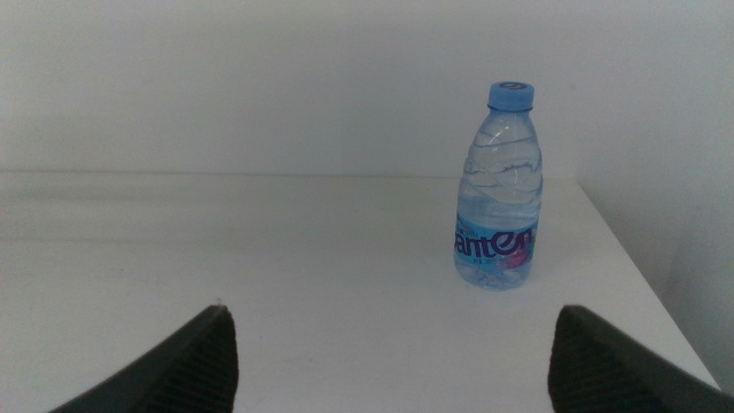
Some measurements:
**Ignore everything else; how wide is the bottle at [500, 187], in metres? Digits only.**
0.064

